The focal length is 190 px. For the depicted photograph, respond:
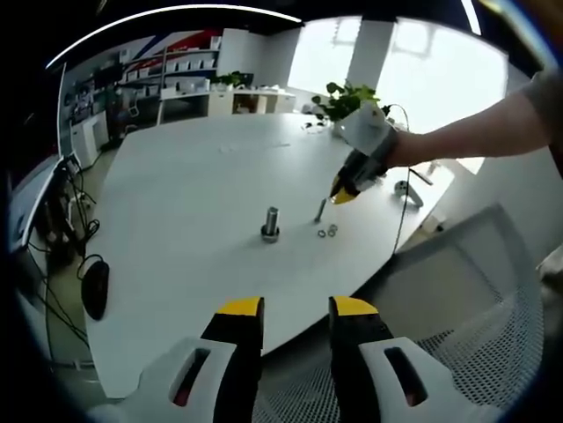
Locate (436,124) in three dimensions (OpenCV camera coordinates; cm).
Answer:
(203.1, -127.8, 182.7)

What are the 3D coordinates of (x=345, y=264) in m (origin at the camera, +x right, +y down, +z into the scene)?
(0.099, 0.095, 0.340)

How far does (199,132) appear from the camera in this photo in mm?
728

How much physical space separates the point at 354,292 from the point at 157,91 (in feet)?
18.610

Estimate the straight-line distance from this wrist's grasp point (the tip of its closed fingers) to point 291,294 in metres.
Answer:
0.170

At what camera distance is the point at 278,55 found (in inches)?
138.33

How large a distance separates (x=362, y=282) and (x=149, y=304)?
0.372 m

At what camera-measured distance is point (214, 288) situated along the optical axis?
256 millimetres

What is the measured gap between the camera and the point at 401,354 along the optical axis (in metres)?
0.047

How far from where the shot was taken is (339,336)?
0.069 meters

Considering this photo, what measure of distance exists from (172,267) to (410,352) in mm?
332

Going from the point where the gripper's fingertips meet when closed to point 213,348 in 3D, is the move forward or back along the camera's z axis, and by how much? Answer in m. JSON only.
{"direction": "back", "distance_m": 0.069}

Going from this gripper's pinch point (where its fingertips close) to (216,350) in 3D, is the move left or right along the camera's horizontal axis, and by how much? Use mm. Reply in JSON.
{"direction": "left", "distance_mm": 27}

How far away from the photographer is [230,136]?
0.729 meters

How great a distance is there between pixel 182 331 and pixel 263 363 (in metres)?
0.121

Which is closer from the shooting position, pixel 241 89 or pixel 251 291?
pixel 251 291

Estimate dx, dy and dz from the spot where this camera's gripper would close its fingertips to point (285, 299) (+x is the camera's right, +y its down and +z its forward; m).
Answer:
(-0.010, 0.080, 0.145)

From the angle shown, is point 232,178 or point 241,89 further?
point 241,89

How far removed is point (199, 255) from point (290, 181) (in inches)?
12.69

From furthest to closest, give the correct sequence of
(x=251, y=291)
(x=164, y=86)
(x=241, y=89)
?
(x=164, y=86) → (x=241, y=89) → (x=251, y=291)

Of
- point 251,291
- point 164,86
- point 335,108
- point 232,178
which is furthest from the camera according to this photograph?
point 164,86

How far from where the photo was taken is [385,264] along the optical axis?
368 mm

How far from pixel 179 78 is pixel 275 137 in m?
4.943

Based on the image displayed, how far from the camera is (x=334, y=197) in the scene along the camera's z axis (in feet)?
1.217

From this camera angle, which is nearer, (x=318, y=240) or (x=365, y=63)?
(x=318, y=240)

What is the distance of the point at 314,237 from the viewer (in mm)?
380

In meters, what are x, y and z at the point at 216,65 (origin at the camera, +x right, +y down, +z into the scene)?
(-2.055, -3.998, 3.488)
